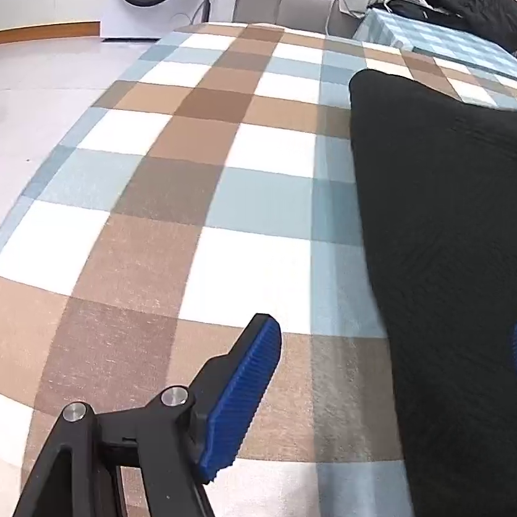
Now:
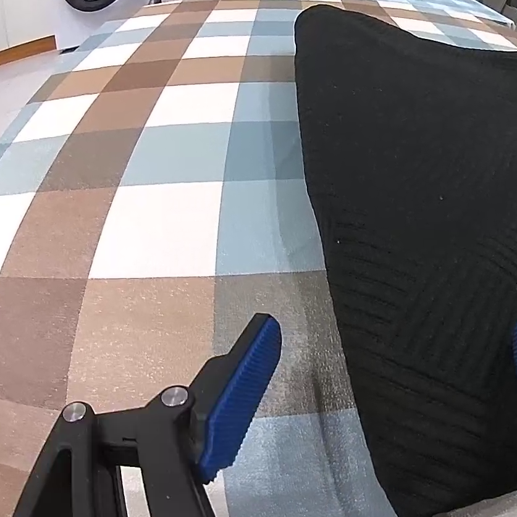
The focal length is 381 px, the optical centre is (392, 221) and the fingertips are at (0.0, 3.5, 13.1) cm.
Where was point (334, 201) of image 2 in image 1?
[389, 269]
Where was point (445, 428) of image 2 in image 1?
[472, 472]
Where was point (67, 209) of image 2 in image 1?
[147, 240]
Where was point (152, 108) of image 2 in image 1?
[230, 146]
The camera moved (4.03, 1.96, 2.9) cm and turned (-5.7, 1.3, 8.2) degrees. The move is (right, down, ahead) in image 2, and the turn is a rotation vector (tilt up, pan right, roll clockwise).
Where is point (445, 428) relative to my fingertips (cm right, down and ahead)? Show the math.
Match in image 1: (472, 472)
Lens distortion: too large to triangulate
Estimated depth ≈ 11.2 cm
Right of the camera ≈ 1.7 cm
Down from the camera ≈ 6.9 cm
Offset = (right, down, depth) − fingertips = (1.7, 6.9, 11.2) − (0.0, 3.5, 13.1) = (1.7, 3.4, -1.9) cm
Would the fingertips close on that exact spot? no
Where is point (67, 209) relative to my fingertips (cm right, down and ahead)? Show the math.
Match in image 1: (147, 240)
Lens distortion: too large to triangulate
Estimated depth ≈ 16.1 cm
Right of the camera ≈ -19.0 cm
Down from the camera ≈ -0.7 cm
Offset = (right, down, depth) − fingertips = (-19.0, -0.7, 16.1) − (0.0, 3.5, 13.1) = (-19.0, -4.2, 3.0) cm
Would the fingertips close on that exact spot? no
